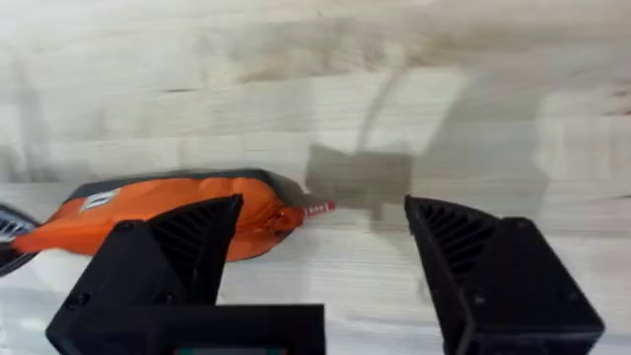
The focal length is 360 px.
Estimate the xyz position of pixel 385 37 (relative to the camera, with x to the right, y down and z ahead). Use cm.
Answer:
(5.2, -10.6, 28.4)

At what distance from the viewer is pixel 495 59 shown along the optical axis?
267 millimetres

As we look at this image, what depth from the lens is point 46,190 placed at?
421 millimetres

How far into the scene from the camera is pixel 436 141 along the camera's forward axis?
0.292 m

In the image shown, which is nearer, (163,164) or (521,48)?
(521,48)

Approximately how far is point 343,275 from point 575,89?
0.239m

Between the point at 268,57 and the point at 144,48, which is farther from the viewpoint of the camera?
the point at 144,48

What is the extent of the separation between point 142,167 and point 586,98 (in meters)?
0.396

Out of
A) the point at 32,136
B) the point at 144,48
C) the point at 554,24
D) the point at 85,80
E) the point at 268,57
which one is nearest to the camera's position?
the point at 554,24

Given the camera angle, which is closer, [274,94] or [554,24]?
[554,24]

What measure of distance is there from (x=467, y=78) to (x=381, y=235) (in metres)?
0.148

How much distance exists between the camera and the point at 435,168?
11.69 inches

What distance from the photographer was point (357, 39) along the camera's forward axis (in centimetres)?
29.0

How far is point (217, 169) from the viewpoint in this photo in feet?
1.157

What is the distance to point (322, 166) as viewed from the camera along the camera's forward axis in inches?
12.70

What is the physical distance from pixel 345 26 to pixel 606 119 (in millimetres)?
203

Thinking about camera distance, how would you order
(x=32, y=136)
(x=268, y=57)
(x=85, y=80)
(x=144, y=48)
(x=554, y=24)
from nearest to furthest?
(x=554, y=24)
(x=268, y=57)
(x=144, y=48)
(x=85, y=80)
(x=32, y=136)

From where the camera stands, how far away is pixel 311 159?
1.064ft

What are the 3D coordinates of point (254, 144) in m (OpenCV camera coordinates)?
(-0.060, -0.026, 0.336)

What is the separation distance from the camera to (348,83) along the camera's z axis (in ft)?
0.984

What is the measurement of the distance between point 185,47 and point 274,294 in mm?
252

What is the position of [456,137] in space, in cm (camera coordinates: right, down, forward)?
(10.9, -2.8, 28.7)

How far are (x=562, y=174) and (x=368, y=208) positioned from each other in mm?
151
